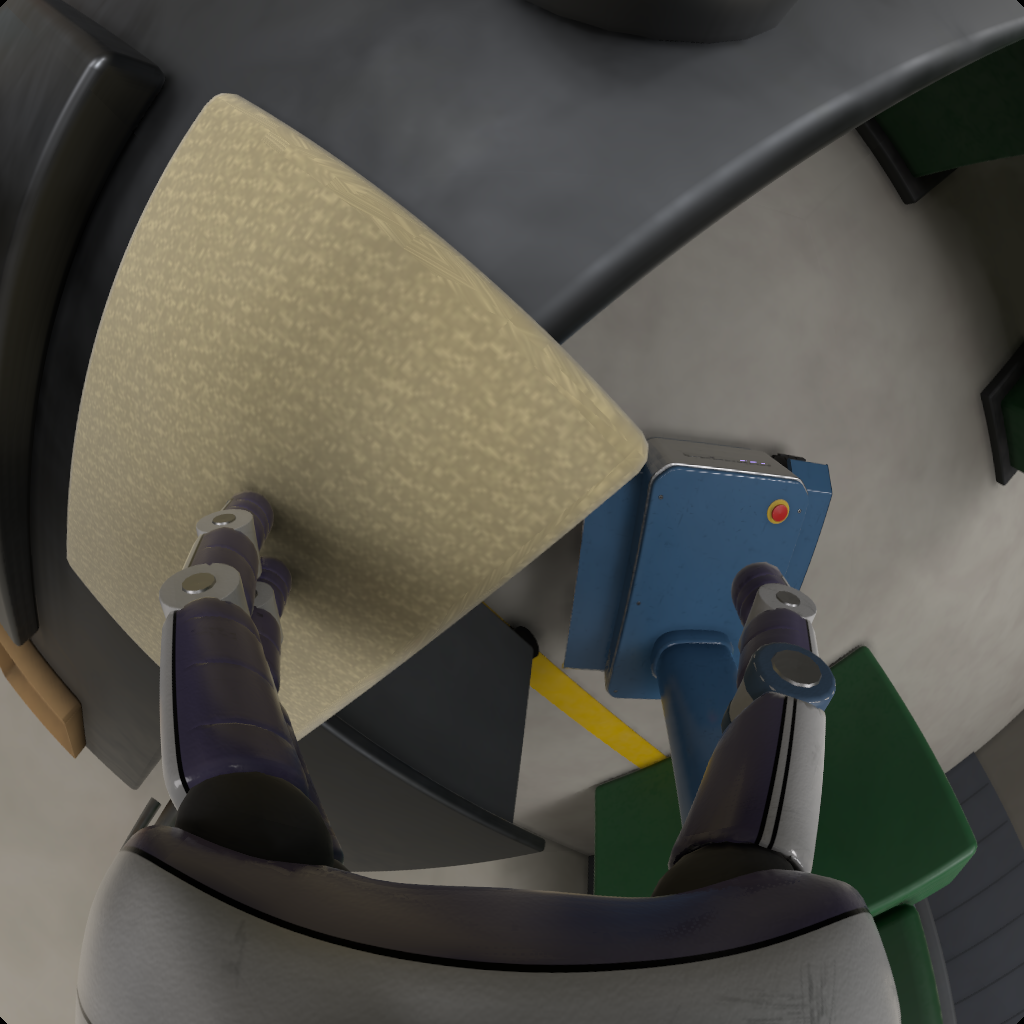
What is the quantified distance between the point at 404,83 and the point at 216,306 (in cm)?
8.3

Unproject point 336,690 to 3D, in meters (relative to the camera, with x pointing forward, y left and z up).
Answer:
(0.153, 0.070, -0.071)

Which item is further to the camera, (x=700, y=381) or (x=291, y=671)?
(x=700, y=381)

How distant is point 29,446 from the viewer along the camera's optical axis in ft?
0.454

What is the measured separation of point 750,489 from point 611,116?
717 mm

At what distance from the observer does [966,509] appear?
2.796 feet

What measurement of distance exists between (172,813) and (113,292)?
519 millimetres

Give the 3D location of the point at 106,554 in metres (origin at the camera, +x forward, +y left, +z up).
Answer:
(0.146, 0.199, -0.021)

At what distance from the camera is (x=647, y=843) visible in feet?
3.723

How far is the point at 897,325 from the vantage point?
702 millimetres

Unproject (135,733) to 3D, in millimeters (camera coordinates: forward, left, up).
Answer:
(283, 386, -227)

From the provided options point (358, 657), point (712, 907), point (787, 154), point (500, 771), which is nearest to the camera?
point (712, 907)

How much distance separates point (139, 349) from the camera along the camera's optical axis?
101 mm

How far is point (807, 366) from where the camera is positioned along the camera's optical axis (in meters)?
0.798

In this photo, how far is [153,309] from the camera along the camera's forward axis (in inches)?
3.74

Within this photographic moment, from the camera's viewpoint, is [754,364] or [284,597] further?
[754,364]

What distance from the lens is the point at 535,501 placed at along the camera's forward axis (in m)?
0.109

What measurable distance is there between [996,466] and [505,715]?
1.673 meters

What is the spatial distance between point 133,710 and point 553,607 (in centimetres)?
100.4

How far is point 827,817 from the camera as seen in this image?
0.771 meters

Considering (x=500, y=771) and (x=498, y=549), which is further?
(x=500, y=771)

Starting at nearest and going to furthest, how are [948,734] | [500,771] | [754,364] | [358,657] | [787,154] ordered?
[787,154] < [358,657] < [500,771] < [754,364] < [948,734]

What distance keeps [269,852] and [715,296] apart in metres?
0.999
